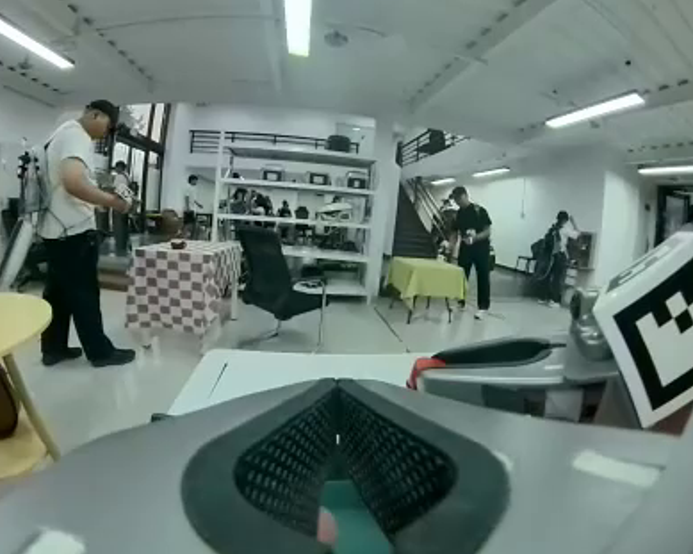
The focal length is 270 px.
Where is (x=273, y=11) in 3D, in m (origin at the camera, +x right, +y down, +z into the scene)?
(-0.569, -2.061, 1.493)

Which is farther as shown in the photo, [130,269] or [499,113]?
[499,113]

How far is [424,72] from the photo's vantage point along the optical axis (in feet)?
8.452

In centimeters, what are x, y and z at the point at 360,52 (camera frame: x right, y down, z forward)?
(16.3, -238.7, 231.9)

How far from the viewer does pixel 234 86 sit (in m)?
3.060

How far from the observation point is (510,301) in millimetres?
4078

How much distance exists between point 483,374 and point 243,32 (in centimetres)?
328.4

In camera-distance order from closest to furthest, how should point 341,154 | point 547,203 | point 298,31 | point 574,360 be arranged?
point 574,360 < point 298,31 < point 341,154 < point 547,203

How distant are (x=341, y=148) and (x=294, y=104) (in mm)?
1075

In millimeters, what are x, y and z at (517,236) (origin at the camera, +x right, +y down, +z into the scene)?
(3607, -814, 5099)

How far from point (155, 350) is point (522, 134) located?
18.545 ft

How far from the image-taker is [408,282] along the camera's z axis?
2.809 meters

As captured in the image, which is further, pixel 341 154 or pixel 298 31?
pixel 341 154

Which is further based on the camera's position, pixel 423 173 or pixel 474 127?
pixel 423 173

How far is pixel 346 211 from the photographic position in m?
3.202

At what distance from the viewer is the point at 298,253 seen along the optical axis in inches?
128.57

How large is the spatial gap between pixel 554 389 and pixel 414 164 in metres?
6.411

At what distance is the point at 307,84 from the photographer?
123.37 inches

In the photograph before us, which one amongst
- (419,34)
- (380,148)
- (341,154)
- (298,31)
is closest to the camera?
(298,31)

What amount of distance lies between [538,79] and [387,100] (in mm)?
2033

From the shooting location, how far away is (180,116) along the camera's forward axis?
4551 mm

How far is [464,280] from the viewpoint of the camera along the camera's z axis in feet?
9.353

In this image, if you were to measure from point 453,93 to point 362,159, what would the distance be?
1566 millimetres
